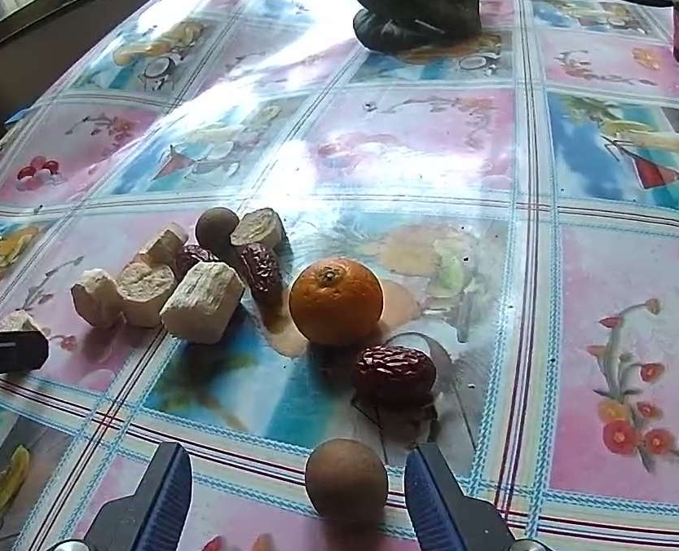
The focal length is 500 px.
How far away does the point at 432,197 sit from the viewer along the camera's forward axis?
0.243 meters

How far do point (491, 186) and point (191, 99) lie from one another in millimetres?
303

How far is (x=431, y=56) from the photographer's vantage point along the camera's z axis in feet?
1.290

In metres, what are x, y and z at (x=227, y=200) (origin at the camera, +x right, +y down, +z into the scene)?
(-0.063, -0.044, 0.281)

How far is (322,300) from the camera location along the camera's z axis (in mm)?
173

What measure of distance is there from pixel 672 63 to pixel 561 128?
0.619ft

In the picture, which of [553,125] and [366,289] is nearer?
[366,289]

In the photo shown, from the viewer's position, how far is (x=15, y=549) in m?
0.140

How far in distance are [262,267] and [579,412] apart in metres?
0.135

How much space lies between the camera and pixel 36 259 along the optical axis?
0.293 metres

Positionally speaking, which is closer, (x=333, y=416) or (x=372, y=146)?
(x=333, y=416)

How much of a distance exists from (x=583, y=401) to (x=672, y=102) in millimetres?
261

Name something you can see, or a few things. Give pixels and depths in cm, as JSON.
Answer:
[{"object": "small brown round fruit", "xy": [345, 479], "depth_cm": 12.8}]

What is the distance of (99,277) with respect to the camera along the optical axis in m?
0.211

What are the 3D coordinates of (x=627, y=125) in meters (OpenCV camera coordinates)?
(0.178, -0.096, 0.264)

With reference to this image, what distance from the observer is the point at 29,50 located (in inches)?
58.00

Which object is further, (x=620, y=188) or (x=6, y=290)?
(x=6, y=290)

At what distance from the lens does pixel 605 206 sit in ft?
0.700
